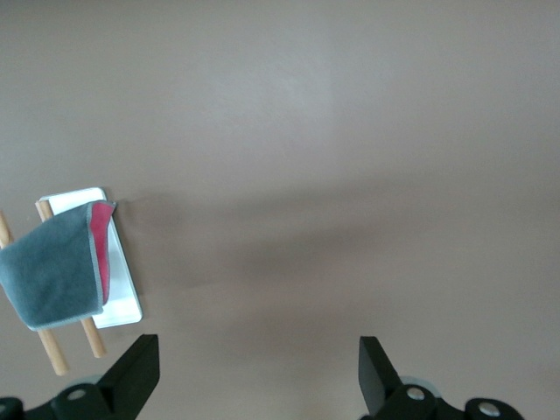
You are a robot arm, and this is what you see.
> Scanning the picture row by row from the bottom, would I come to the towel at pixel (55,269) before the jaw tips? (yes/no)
No.
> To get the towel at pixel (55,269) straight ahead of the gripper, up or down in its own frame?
down
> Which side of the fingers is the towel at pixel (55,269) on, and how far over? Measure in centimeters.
left 28.7
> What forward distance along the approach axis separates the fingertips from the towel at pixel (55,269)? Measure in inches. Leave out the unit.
10.7
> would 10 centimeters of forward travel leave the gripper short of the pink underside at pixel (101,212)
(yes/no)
Yes.
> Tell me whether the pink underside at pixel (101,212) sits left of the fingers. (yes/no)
Yes.
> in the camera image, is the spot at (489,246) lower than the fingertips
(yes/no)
No.
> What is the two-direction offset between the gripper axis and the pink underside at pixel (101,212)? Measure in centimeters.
left 25.2 / up 3.6
